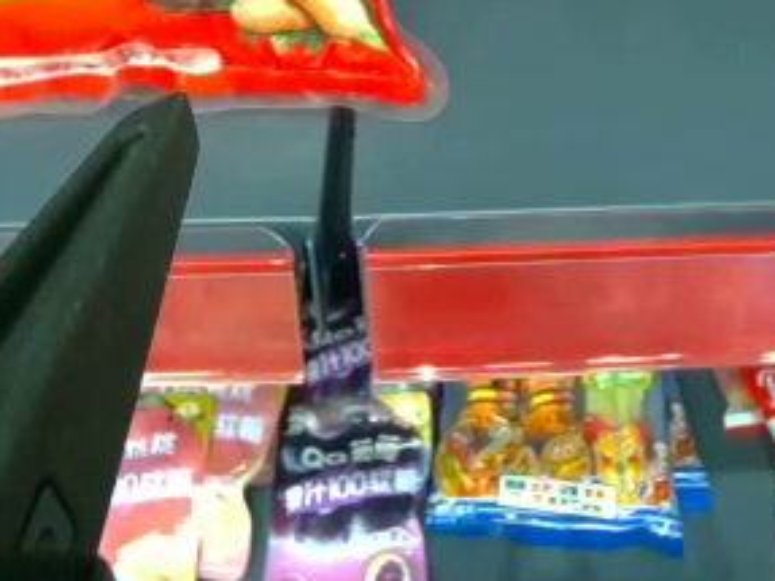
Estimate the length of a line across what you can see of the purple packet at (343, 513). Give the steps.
Real span ≈ 10.2 cm
Endpoints: (274, 513), (419, 513)
Span in the image = 419 − 274 = 145 px
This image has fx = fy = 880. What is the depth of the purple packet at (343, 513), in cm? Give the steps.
Depth = focal length × real span / span in the image = 880 × 10.2 / 145 = 61.9 cm
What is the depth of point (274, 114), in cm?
27.6
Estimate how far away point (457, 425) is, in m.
0.603
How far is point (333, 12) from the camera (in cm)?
26.7
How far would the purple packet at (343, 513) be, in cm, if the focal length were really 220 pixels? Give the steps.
Depth = focal length × real span / span in the image = 220 × 10.2 / 145 = 15.5 cm
